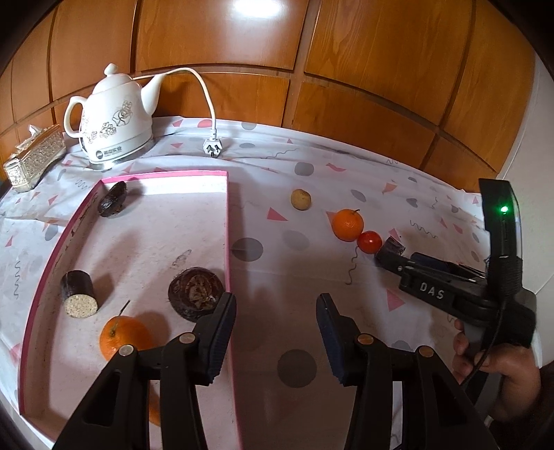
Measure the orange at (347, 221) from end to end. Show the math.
True span ~ 3.8 cm
Endpoints: (347, 209), (347, 241)
Span in pixels = 241 - 209 = 32 px
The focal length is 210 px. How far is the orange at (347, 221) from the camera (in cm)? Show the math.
Depth = focal length * true span / span in pixels = 210 * 3.8 / 32 = 24.9 cm
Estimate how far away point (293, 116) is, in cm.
41.0
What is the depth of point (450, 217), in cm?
36.3
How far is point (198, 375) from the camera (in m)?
0.063
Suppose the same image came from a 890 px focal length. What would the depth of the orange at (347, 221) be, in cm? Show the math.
Depth = focal length * true span / span in pixels = 890 * 3.8 / 32 = 105.7 cm
